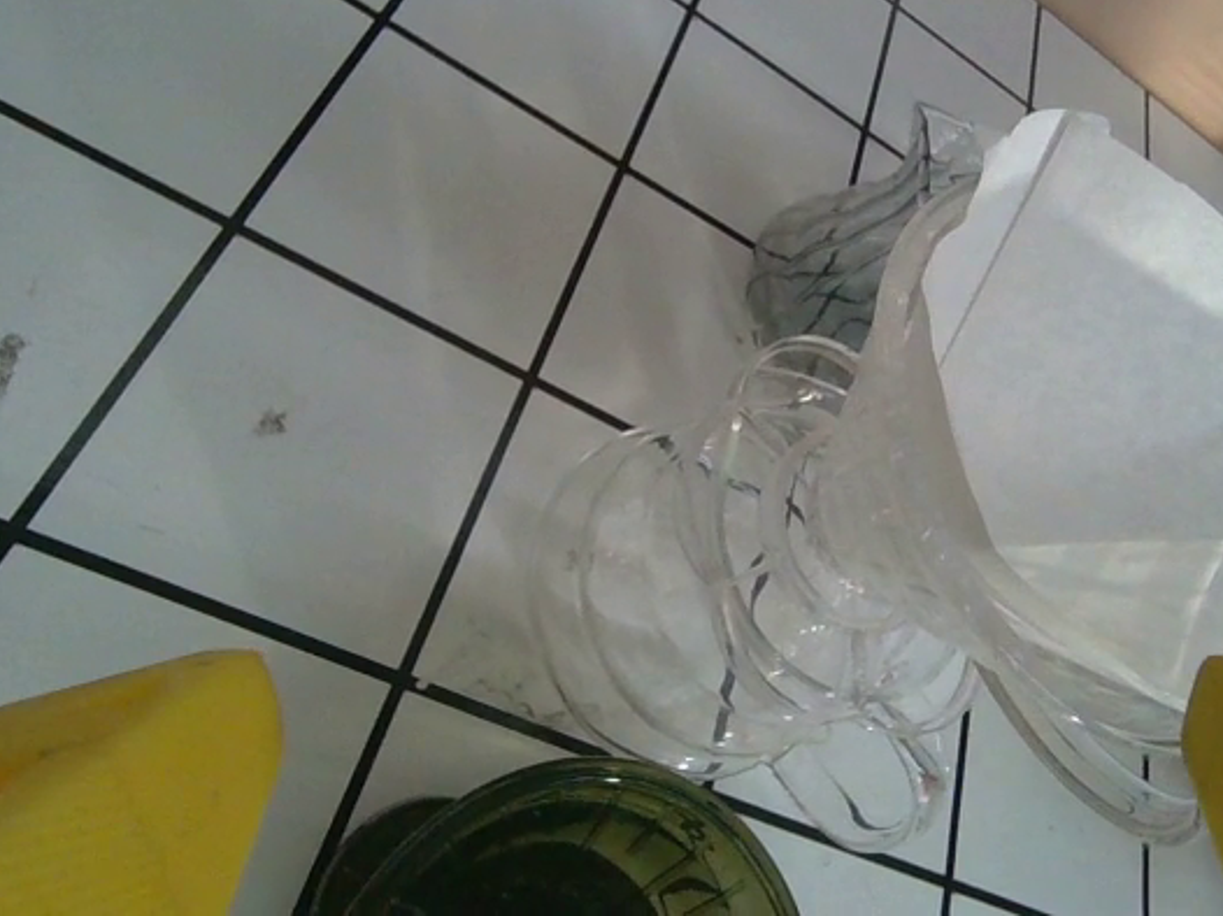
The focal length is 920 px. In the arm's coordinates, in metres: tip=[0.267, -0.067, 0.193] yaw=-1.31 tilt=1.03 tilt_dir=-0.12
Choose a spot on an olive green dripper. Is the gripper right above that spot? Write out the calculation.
Olive green dripper: at (559, 845)
Going straight down, the gripper lands at: (349, 767)
Gap right in the image: about 0.035 m
Gap up in the image: about -0.017 m
Image right, in the arm's axes = (cos(yaw), sin(yaw)) = (cos(-1.31), sin(-1.31)) = (0.258, -0.966)
Image up, in the arm's axes = (-sin(yaw), cos(yaw)) = (0.966, 0.258)
Move = gap right * image right + gap up * image up = 0.035 * (0.258, -0.966) + (-0.017) * (0.966, 0.258) = (-0.007, -0.038) m
Goal = tip + move = (0.267, -0.067) + (-0.007, -0.038) = (0.260, -0.105) m
Distance to move = sqrt((-0.007)^2 + (-0.038)^2) = 0.039 m
Lined up (within 0.02 m)? 0.039 >= 0.02, so no
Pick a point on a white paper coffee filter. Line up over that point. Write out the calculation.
White paper coffee filter: at (1142, 380)
Going straight down, the gripper lands at: (349, 767)
Gap right in the image: about 0.106 m
Gap up in the image: about 0.068 m
Image right, in the arm's axes = (cos(yaw), sin(yaw)) = (cos(-1.31), sin(-1.31)) = (0.258, -0.966)
Image up, in the arm's axes = (-sin(yaw), cos(yaw)) = (0.966, 0.258)
Move = gap right * image right + gap up * image up = 0.106 * (0.258, -0.966) + 0.068 * (0.966, 0.258) = (0.093, -0.085) m
Goal = tip + move = (0.267, -0.067) + (0.093, -0.085) = (0.360, -0.152) m
Distance to move = sqrt(0.093^2 + (-0.085)^2) = 0.126 m
Lined up to begin with (within 0.02 m)? 0.126 >= 0.02, so no
